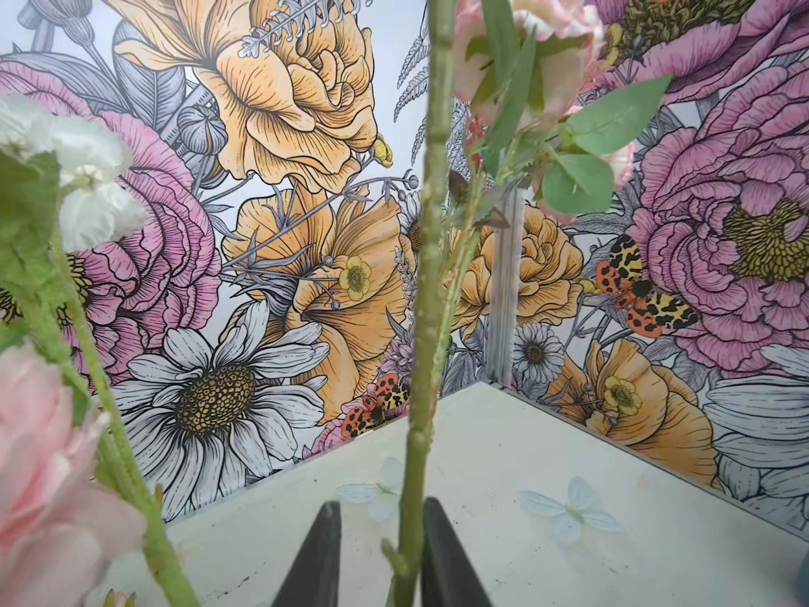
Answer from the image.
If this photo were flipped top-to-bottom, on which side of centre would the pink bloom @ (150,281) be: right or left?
left
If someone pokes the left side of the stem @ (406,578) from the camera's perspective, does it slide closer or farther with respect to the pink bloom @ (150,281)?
farther
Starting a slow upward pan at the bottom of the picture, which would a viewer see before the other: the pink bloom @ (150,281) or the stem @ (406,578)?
the stem
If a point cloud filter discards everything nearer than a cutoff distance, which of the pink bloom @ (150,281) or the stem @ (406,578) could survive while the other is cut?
the pink bloom
